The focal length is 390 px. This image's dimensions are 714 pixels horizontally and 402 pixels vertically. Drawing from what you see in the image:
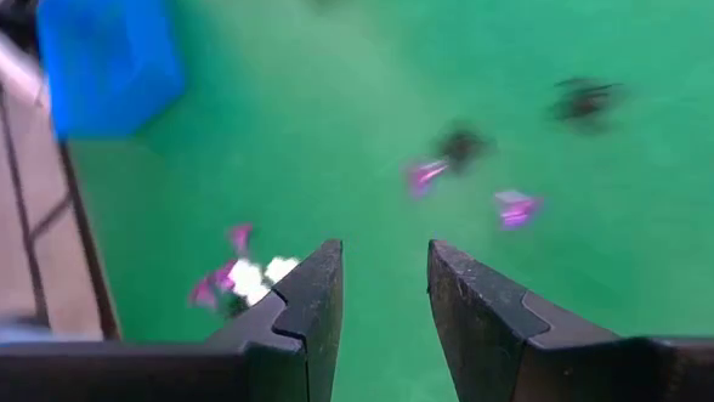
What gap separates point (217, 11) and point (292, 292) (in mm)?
339

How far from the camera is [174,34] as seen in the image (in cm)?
36.1

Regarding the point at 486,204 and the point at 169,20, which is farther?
the point at 169,20

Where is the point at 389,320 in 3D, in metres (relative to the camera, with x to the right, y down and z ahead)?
(0.020, 0.073, 0.243)

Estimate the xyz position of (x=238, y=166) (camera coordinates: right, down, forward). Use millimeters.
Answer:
(-93, -27, 309)

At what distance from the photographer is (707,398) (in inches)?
1.42

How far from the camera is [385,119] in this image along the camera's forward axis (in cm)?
25.7

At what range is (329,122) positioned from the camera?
27.6cm

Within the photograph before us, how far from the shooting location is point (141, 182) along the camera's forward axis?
359 mm

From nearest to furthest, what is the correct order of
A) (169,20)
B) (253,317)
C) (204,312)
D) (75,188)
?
(253,317) → (204,312) → (169,20) → (75,188)

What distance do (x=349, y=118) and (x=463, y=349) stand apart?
0.209 meters

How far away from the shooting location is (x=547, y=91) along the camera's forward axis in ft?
0.708

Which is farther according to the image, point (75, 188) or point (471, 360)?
point (75, 188)

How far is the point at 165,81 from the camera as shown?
1.038 ft

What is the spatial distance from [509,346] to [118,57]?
453 millimetres

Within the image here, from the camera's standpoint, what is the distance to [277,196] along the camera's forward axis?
0.950 ft

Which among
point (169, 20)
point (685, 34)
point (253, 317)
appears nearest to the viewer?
point (253, 317)

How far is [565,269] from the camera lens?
204mm

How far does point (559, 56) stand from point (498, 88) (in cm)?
3.5

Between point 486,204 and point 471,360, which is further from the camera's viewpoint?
point 486,204

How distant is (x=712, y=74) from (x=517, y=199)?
0.343 feet

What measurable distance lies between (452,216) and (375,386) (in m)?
0.114

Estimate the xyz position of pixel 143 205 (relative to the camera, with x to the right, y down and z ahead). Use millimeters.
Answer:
(-192, 4, 354)
